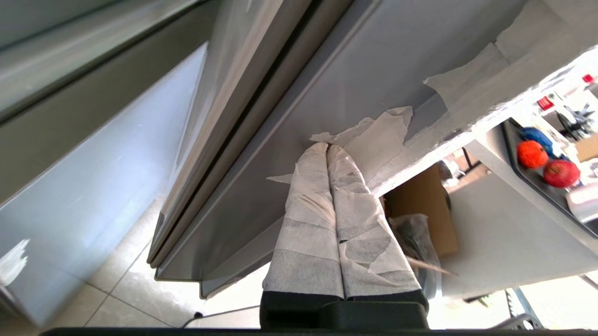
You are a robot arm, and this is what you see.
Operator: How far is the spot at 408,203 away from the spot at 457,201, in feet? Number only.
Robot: 0.8
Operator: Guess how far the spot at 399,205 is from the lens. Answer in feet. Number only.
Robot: 5.3
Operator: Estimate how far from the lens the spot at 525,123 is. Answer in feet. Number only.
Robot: 3.1
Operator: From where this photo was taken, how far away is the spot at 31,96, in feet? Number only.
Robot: 1.0
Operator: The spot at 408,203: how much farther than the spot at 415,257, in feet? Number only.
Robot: 0.9
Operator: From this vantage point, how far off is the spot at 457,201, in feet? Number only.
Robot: 5.2
